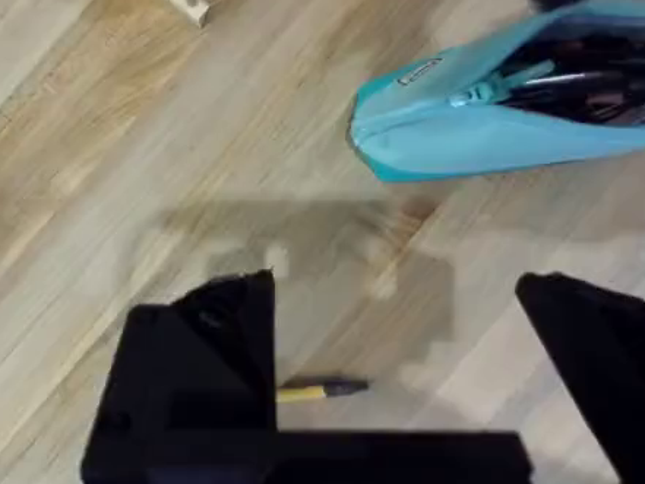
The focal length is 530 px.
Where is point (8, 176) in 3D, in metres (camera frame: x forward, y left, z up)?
(0.408, 0.252, 0.053)

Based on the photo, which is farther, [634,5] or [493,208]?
[493,208]

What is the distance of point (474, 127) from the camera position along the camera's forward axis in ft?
1.14

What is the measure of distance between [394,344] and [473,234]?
10.6 cm

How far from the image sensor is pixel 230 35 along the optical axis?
1.382 feet

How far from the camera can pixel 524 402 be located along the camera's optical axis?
1.401 feet

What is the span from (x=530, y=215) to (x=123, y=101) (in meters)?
0.33

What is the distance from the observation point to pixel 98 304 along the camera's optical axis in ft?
1.34

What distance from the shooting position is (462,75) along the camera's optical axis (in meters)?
0.33

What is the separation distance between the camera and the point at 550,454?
42.7 centimetres

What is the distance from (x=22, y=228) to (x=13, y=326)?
0.258 ft

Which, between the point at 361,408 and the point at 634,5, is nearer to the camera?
the point at 634,5

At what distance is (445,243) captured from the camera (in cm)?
42.7

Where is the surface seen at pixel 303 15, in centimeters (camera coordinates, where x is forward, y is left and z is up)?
(42.5, 1.6, 18.0)

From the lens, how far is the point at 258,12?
1.388 ft

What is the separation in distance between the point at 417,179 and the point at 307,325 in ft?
0.46
